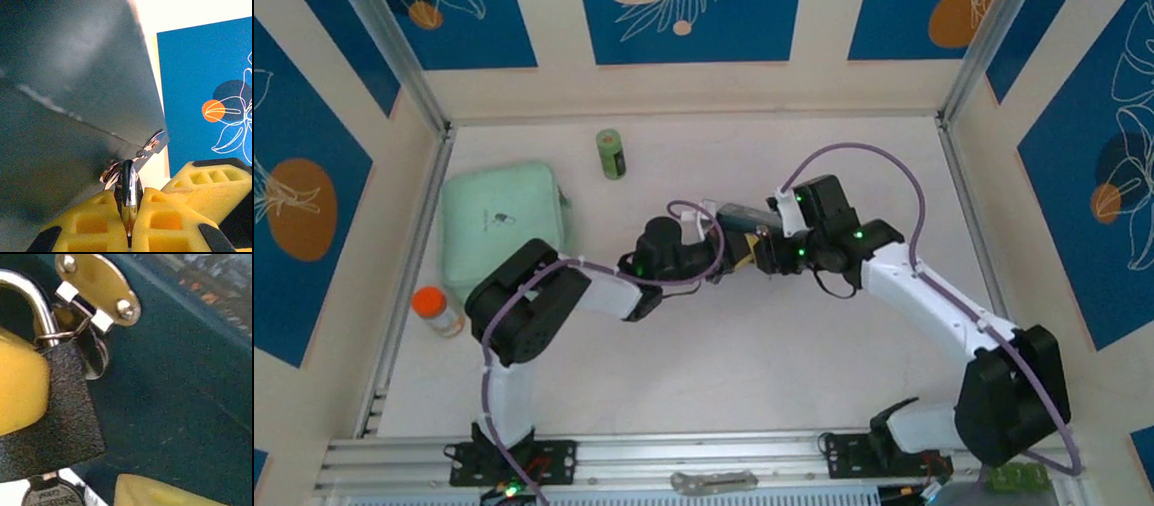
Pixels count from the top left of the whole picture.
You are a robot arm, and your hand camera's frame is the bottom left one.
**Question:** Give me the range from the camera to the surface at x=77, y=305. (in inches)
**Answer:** 4.3 in.

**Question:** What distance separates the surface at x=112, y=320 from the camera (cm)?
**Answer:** 10.9 cm.

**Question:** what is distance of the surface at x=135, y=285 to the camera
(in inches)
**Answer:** 4.1 in.

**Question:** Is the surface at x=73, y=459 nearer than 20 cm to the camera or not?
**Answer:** Yep.

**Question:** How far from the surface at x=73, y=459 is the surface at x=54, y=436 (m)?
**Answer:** 0.007 m.

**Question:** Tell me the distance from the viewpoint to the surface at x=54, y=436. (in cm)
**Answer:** 10.9 cm.

